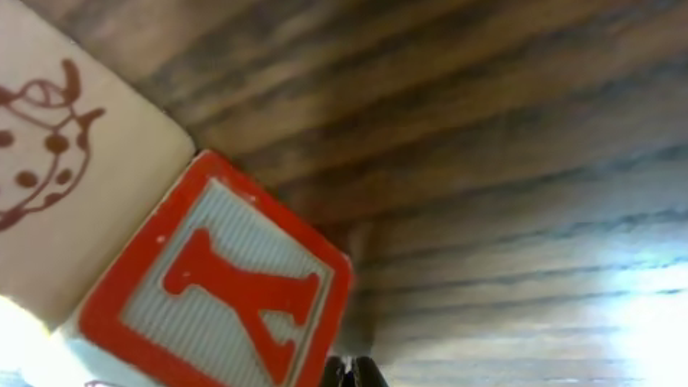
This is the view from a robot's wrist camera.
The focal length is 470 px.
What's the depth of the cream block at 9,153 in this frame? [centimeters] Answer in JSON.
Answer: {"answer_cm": 5.1}
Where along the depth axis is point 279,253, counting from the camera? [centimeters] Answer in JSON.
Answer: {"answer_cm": 6.6}
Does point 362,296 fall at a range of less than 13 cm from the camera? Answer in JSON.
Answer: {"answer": true}
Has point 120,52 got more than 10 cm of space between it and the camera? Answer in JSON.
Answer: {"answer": false}
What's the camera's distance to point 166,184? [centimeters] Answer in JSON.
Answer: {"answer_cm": 6.1}
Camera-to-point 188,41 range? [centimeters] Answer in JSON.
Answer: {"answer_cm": 5.7}
